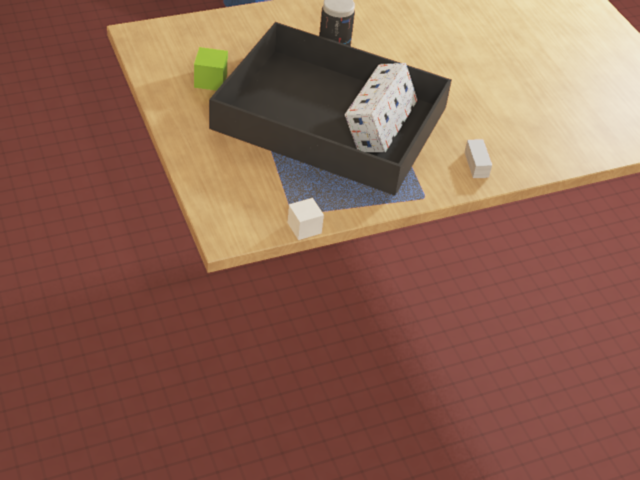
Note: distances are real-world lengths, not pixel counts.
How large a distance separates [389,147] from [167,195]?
124.9 cm

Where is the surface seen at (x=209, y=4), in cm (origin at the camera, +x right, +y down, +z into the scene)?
(-40.6, -86.6, 392.7)

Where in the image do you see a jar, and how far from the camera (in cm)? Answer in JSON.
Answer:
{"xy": [337, 20], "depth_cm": 222.6}

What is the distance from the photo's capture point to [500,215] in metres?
3.279

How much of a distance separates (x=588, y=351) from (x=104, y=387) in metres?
1.307

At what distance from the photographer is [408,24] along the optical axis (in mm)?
2432

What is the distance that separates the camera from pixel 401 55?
234.9 cm

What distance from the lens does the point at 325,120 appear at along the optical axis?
2169 mm

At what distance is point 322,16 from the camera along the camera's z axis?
2.244 meters

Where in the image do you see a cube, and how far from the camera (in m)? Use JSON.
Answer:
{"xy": [305, 219], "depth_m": 1.908}

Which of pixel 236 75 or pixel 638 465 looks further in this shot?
pixel 638 465

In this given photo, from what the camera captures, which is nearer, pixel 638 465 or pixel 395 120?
pixel 395 120

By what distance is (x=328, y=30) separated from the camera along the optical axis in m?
2.249

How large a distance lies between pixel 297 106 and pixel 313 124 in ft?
0.207

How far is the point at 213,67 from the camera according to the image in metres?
2.171

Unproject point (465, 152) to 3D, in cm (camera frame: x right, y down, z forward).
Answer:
(29.1, -17.5, 213.3)

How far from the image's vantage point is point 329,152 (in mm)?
2033

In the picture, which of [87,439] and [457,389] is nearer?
[87,439]

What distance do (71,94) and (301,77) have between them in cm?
147.9
